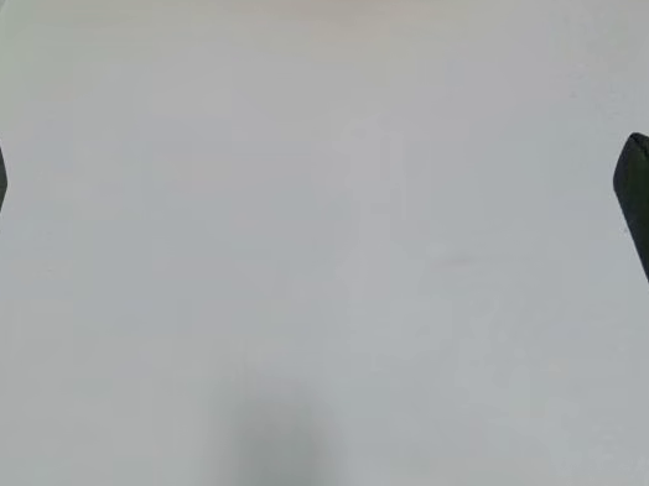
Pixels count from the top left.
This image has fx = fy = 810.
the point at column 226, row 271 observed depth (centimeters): 25
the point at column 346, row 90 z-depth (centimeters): 35
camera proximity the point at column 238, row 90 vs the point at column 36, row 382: point at column 36, row 382
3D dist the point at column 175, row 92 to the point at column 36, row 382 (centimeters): 15
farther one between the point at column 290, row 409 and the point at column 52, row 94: point at column 52, row 94
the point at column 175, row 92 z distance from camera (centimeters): 32
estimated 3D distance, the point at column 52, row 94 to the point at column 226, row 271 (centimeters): 10
